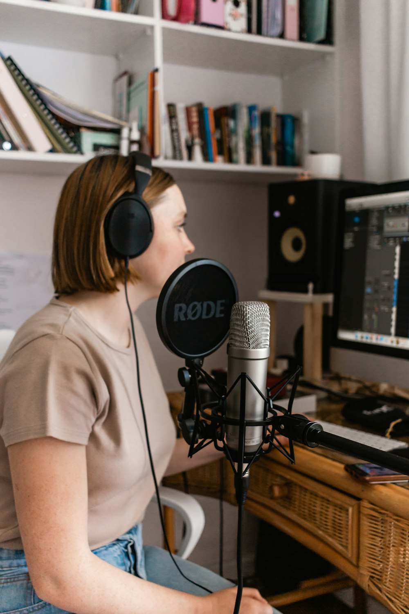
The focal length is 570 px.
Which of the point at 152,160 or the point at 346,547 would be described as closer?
the point at 346,547

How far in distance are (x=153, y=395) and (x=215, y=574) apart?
38cm

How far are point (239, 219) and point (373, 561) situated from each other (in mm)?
1350

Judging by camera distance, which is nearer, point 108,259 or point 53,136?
point 108,259

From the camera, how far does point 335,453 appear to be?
108cm

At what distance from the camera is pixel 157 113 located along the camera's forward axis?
158 cm

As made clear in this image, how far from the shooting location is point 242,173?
5.90ft

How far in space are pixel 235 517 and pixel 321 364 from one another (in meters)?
0.79

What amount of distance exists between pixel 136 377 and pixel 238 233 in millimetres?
1042

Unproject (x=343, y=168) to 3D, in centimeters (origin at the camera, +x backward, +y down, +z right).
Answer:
(-185, -45, 45)

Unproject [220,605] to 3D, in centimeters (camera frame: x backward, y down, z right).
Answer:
(-87, 45, 2)

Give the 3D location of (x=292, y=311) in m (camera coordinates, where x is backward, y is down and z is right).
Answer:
(-2.09, 0.02, 0.32)

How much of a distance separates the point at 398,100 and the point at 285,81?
2.07 feet

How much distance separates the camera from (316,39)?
1.80 meters

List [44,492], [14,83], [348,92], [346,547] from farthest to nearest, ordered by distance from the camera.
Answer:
[348,92]
[14,83]
[346,547]
[44,492]

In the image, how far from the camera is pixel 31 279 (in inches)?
69.5

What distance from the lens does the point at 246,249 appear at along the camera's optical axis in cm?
210

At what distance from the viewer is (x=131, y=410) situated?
1062 millimetres

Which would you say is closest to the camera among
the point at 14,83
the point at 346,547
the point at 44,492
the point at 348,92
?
the point at 44,492

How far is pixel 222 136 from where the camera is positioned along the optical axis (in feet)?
5.95

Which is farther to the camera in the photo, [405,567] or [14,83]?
[14,83]

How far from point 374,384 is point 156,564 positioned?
78 centimetres

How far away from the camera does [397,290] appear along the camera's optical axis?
1305mm
